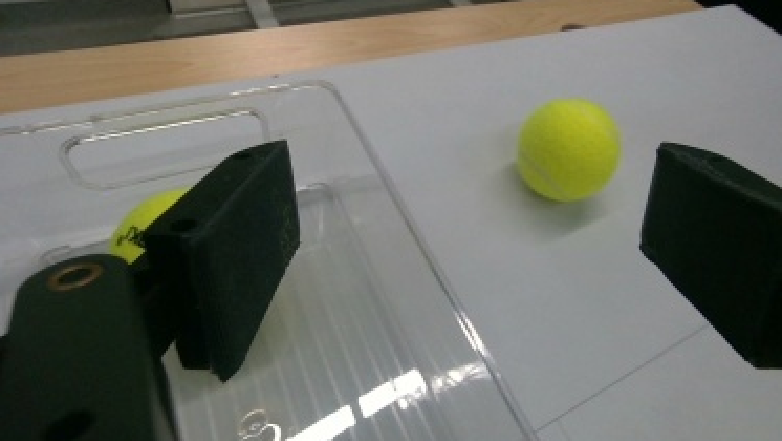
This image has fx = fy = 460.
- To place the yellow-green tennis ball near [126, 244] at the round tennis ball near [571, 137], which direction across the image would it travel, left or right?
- right
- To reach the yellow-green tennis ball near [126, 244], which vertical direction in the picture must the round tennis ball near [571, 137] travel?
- down
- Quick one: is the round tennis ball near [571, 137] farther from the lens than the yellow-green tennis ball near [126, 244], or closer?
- farther
